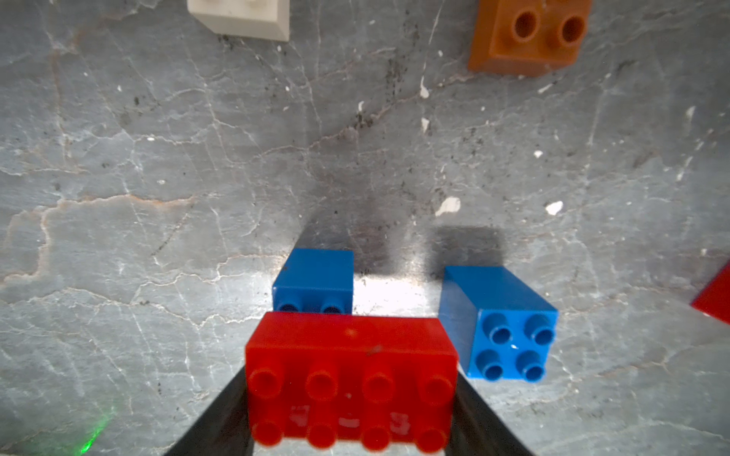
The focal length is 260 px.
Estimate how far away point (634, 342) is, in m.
0.147
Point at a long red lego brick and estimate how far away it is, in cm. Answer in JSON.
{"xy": [351, 355], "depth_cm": 7.7}
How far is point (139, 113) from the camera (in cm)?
11.7
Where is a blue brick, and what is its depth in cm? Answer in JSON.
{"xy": [313, 278], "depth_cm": 10.4}
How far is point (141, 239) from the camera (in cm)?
13.4
